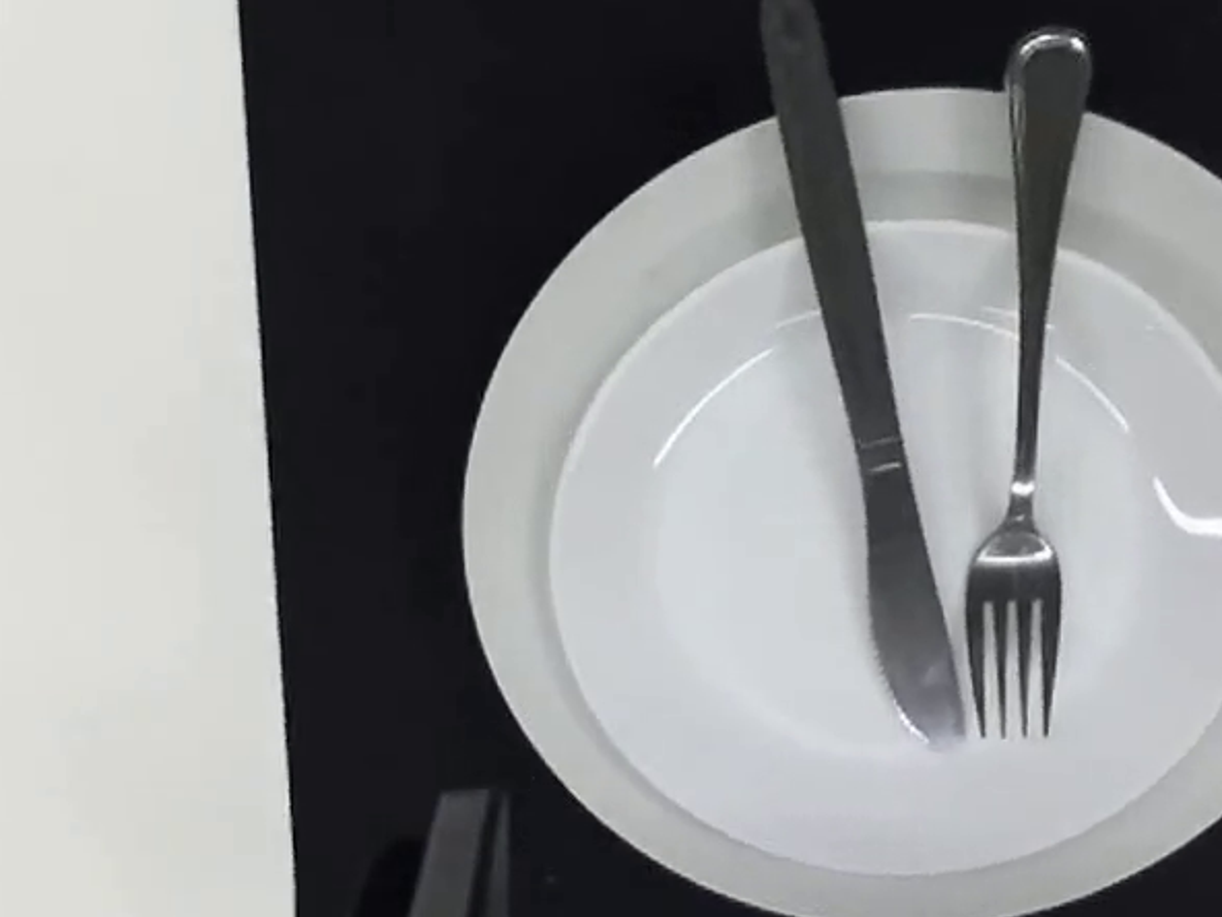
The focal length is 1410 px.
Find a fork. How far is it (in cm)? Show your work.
Pixel: (1010, 604)
Opposite edges: (1005, 733), (1044, 30)
Size in the image = sqrt((1044 - 1005)^2 + (733 - 30)^2) = 704 px
Actual size ≈ 18.5 cm
Distance = focal length * actual size / size in the image = 1410 * 18.5 / 704 = 37.1 cm
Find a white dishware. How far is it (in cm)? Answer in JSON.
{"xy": [1202, 277], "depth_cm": 34.4}
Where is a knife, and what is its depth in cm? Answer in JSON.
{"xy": [909, 628], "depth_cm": 39.6}
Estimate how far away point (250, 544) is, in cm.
43.7
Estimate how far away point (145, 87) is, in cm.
37.8
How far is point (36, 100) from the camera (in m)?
0.385
